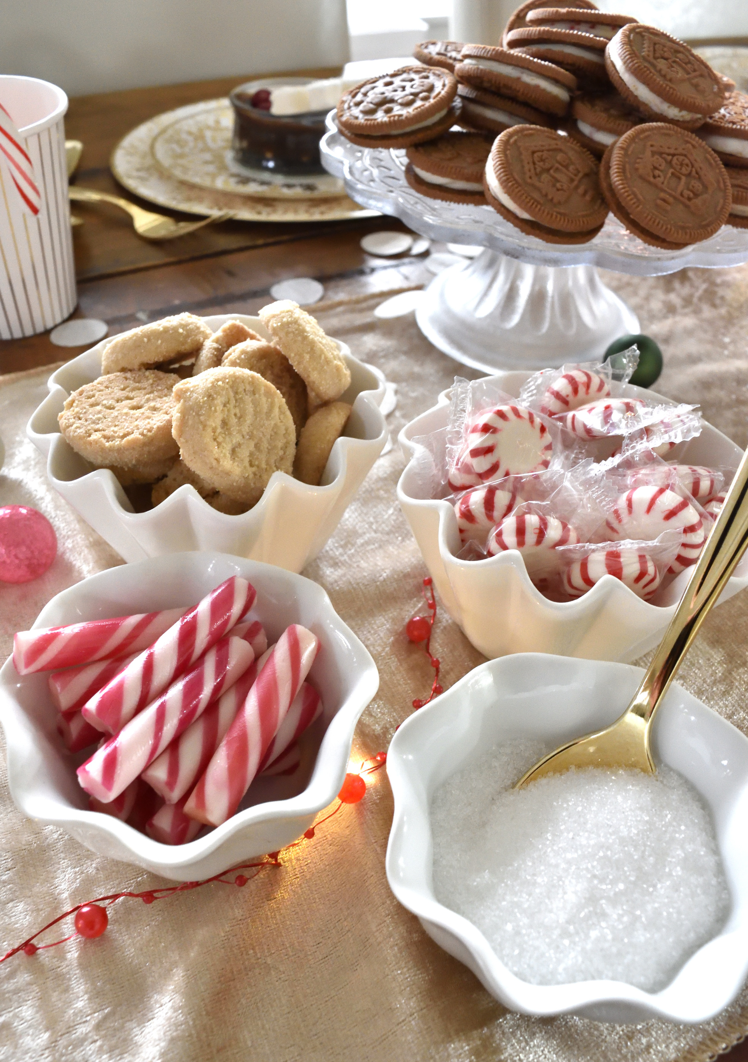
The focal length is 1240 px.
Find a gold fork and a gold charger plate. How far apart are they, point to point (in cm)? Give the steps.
Gold fork: pixel (145, 217), depth ~ 64.1 cm
Gold charger plate: pixel (213, 198), depth ~ 65.5 cm
Offset across the image ~ 3.6 cm
Depth offset = 65.5 - 64.1 = 1.4 cm
Distance = sqrt(offset across the image**2 + depth offset**2) = sqrt(3.6**2 + 1.4**2) = 3.9 cm
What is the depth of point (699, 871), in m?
0.338
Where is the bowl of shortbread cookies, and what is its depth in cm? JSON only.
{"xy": [214, 434], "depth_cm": 37.8}
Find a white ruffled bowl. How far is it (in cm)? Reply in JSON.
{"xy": [186, 511], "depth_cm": 39.2}
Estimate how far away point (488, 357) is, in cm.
55.3
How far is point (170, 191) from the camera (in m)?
0.661
